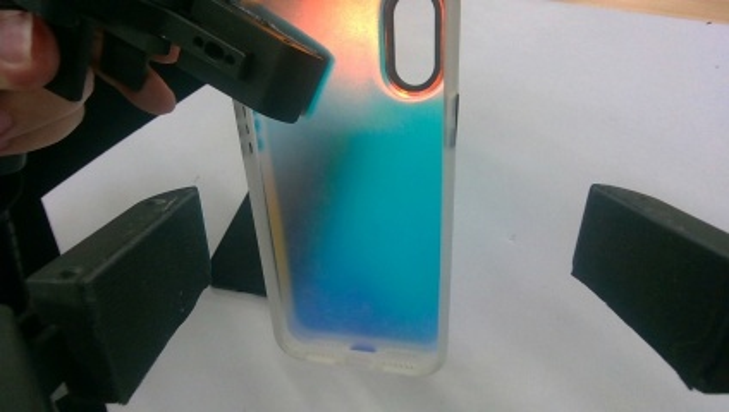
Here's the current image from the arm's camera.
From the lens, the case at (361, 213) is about 5 inches away.
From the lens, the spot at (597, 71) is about 11 inches away.
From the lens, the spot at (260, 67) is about 4 inches away.
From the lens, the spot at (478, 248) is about 9 inches away.
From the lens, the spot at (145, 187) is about 14 inches away.
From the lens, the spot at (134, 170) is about 15 inches away.
